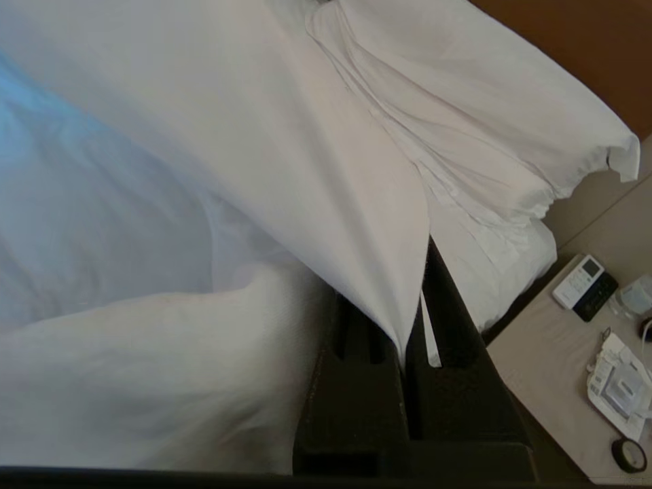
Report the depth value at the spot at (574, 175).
About 0.896 m
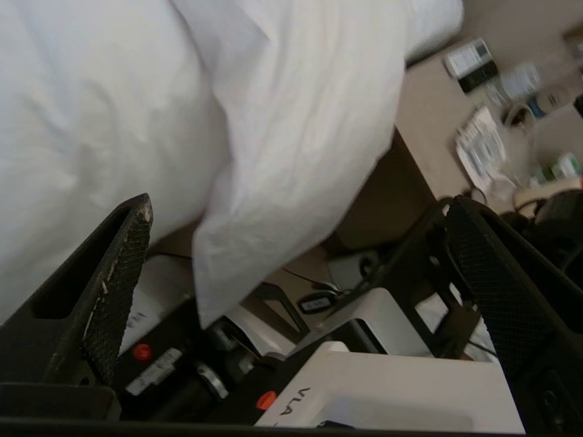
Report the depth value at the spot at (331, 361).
About 0.356 m
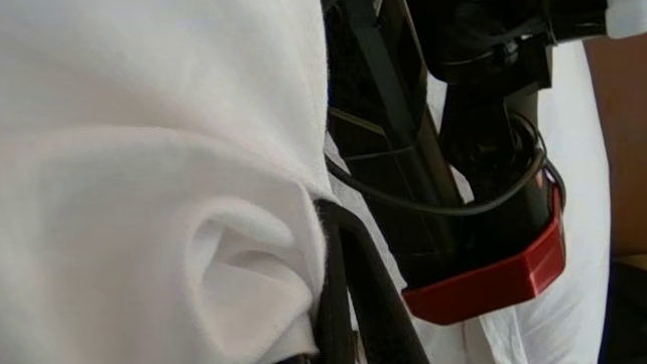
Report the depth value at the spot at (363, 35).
About 0.339 m
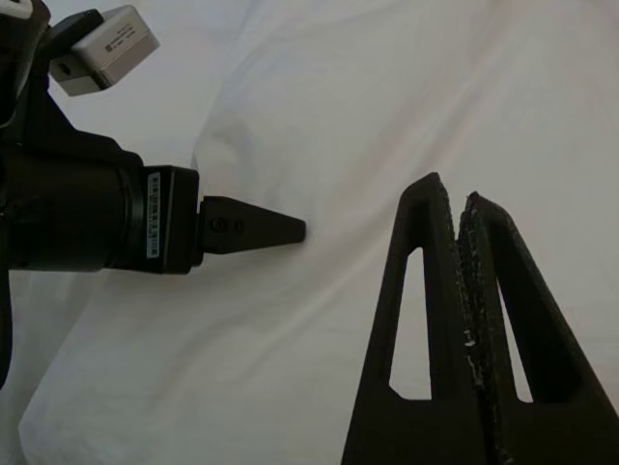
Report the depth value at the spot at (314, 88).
About 0.390 m
